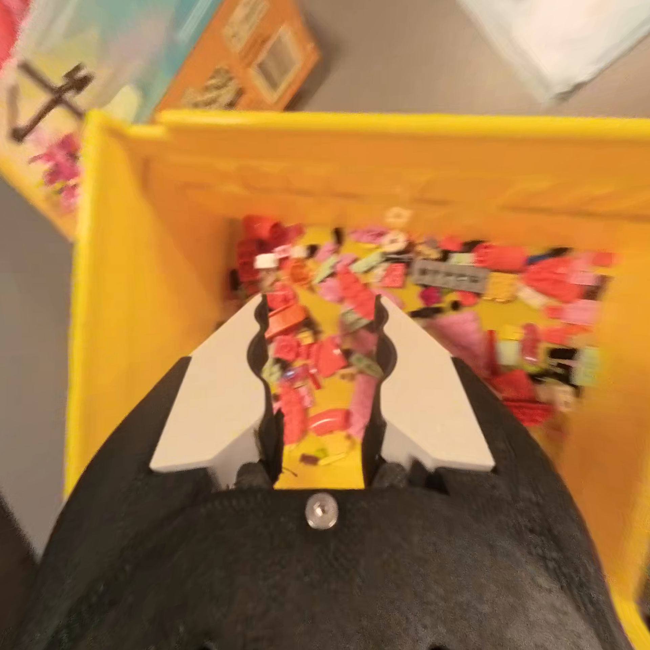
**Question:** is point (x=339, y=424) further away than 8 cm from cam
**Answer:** Yes

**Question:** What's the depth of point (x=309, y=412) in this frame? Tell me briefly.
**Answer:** From the lens, point (x=309, y=412) is about 21.4 cm away.

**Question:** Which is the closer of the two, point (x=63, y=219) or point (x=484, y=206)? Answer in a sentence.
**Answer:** Of point (x=63, y=219) and point (x=484, y=206), the camera is closer to point (x=484, y=206).

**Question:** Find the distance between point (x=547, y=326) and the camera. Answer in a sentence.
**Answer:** From where the picture was taken, point (x=547, y=326) is about 18.1 cm away.

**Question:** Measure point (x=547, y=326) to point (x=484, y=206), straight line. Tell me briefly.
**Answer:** As the crow flies, point (x=547, y=326) to point (x=484, y=206) is 10.0 cm.

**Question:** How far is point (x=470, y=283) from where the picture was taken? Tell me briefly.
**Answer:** Measured from the camera, point (x=470, y=283) is 17.8 cm away.

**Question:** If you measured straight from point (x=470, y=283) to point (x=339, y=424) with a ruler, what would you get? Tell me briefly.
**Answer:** Straight-line distance, point (x=470, y=283) to point (x=339, y=424): 13.2 cm.

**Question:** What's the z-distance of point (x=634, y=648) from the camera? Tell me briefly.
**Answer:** The depth at point (x=634, y=648) is 12.8 cm.

